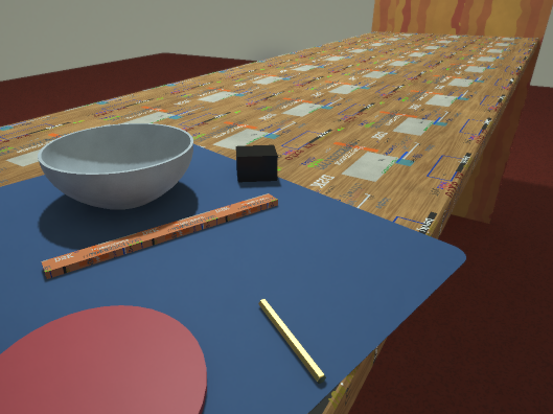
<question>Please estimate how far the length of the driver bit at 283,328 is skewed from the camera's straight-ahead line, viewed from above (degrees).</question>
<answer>30°</answer>
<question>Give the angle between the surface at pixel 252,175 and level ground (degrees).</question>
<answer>90°</answer>
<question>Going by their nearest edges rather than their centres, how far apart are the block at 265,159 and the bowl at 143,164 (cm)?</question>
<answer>4.1 cm</answer>
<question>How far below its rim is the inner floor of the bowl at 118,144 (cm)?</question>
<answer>4.1 cm</answer>
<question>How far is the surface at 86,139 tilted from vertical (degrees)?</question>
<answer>11°</answer>
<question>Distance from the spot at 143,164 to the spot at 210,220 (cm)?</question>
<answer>11.9 cm</answer>
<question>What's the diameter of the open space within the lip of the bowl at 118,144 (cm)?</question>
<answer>11.8 cm</answer>
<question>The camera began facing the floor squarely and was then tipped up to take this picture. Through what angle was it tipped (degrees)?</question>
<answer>62°</answer>
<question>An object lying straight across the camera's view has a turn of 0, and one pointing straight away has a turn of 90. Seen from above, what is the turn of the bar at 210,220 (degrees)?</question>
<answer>36°</answer>
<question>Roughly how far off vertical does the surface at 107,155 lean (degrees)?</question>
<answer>38°</answer>
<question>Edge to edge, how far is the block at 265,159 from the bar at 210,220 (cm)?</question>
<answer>3.6 cm</answer>
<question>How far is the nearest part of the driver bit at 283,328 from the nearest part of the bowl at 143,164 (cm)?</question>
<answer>12.7 cm</answer>
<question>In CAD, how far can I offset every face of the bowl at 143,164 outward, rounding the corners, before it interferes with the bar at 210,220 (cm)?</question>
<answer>2.8 cm</answer>
